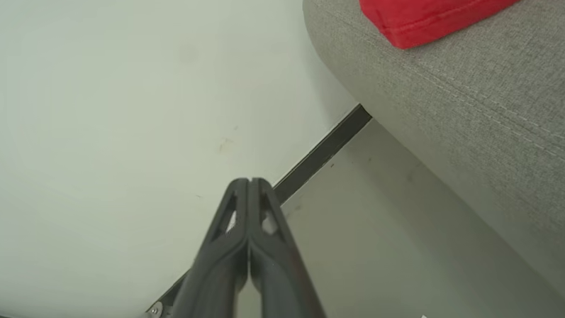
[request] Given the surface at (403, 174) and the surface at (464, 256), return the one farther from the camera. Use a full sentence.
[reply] Out of the surface at (403, 174) and the surface at (464, 256), the one further from the camera is the surface at (403, 174).
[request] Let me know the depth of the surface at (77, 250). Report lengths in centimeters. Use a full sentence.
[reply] In camera coordinates, the surface at (77, 250) has a depth of 70.2 centimeters.
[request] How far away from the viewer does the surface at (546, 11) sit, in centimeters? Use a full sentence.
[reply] From the viewpoint of this photo, the surface at (546, 11) is 17.9 centimeters away.
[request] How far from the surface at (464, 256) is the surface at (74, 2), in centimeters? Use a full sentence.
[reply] The real-world distance between the surface at (74, 2) and the surface at (464, 256) is approximately 63.8 centimeters.
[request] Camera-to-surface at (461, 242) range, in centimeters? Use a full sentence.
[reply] Measured from the camera, the surface at (461, 242) is 49.9 centimeters away.
